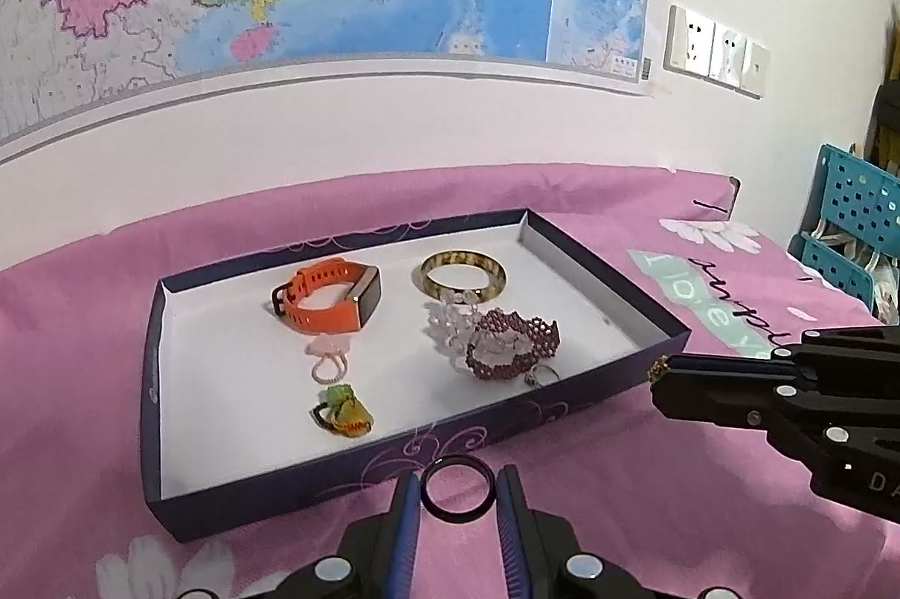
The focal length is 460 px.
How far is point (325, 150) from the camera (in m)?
0.36
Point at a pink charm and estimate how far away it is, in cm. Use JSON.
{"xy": [329, 365], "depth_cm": 25.2}
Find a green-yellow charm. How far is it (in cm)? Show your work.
Pixel: (344, 413)
Edge pixels: (322, 427), (360, 401)
Size in the image = √((360 - 322)² + (427 - 401)²) = 46 px
True size ≈ 2.3 cm
Distance = focal length × true size / size in the image = 460 × 2.3 / 46 = 23.0 cm
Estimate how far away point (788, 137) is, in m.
0.60
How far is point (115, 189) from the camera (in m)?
0.29
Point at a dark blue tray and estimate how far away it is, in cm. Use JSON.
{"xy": [274, 502], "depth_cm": 17.3}
